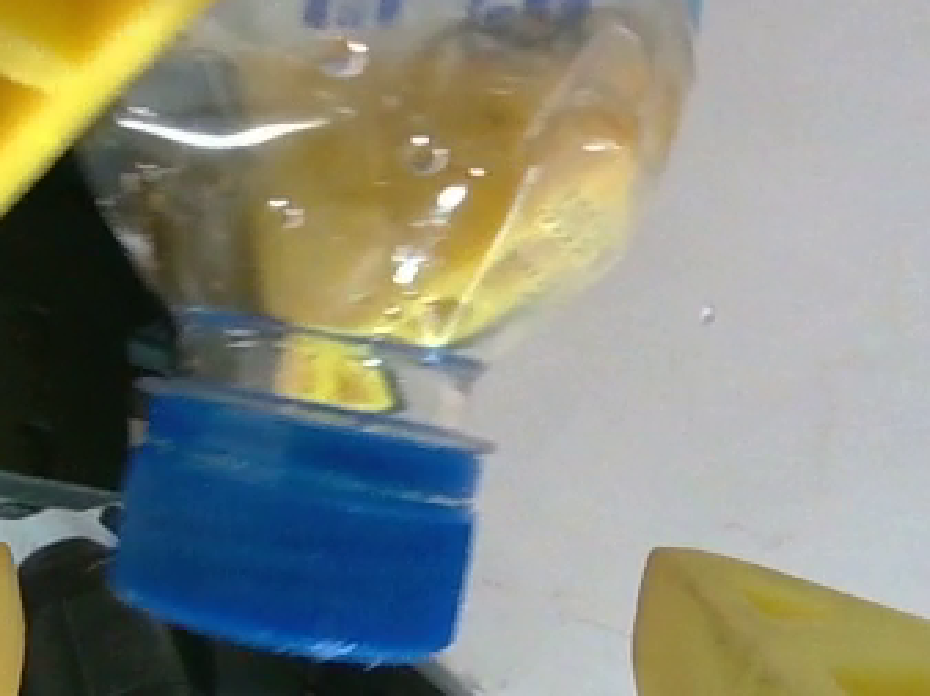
1. What move do the gripper fingers need, in their own frame, to reach the blue cap?
0.2 centimetres left, 1.2 centimetres up and 0.4 centimetres back
